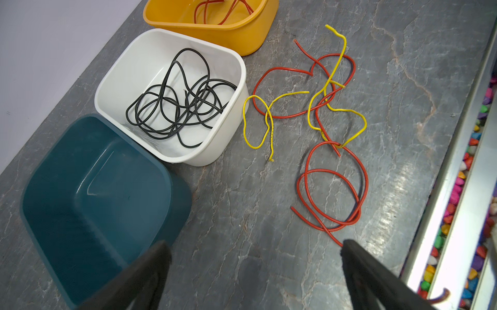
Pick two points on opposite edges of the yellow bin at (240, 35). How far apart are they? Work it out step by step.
Physical span ≈ 19.3 cm
Opposite edges: (159, 28), (269, 28)
Span in the image = 269 − 159 = 110 px
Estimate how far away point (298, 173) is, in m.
0.23
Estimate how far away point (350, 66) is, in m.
0.26
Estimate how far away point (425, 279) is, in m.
0.17
